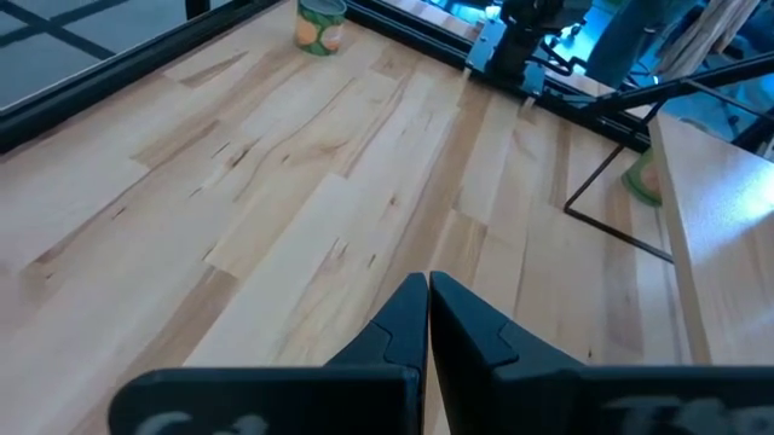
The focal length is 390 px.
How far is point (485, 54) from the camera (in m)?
0.62
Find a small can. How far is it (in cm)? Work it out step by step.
Position in the image: (312, 34)
Endpoints: (297, 25), (342, 28)
Apparent size = sqrt((342 - 297)^2 + (28 - 25)^2) = 45 px
Physical size: about 5.9 cm
Depth = focal length * physical size / apparent size = 390 * 5.9 / 45 = 51.1 cm
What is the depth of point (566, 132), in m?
0.59
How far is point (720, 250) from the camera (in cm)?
25.4
